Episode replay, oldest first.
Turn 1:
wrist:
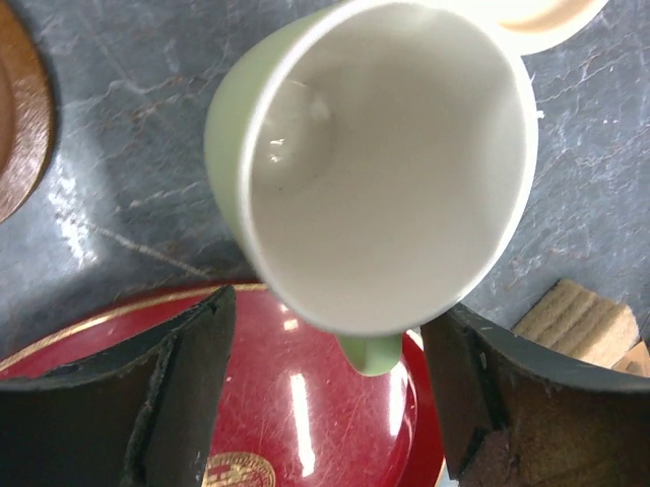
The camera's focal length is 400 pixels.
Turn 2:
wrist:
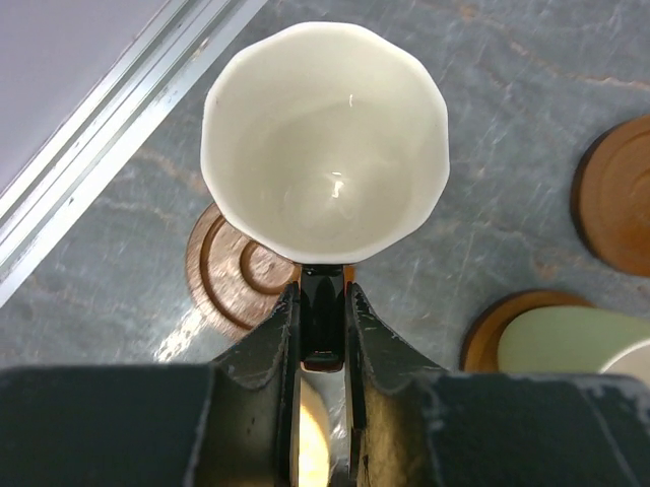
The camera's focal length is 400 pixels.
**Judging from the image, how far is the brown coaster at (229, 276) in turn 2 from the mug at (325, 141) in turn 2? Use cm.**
14.8cm

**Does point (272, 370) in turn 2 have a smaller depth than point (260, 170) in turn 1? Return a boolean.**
true

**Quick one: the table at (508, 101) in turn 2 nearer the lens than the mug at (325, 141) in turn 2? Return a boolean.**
false

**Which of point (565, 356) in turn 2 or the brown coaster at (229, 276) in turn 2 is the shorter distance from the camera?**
point (565, 356) in turn 2

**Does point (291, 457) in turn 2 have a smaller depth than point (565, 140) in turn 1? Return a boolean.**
true

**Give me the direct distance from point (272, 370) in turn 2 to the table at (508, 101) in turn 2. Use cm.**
26.2cm

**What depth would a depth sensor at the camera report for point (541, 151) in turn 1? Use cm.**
25.1cm

